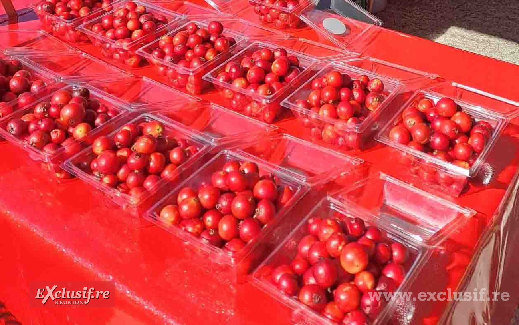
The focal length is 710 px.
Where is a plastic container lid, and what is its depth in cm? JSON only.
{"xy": [405, 208], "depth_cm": 72.9}
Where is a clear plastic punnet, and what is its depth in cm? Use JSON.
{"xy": [361, 274], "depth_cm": 63.3}
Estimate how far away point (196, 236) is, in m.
0.69
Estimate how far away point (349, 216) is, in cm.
70.1
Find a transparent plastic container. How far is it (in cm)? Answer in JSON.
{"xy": [302, 231], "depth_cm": 68.9}
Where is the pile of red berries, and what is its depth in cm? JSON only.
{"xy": [342, 269], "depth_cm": 64.1}
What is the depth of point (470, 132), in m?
0.77
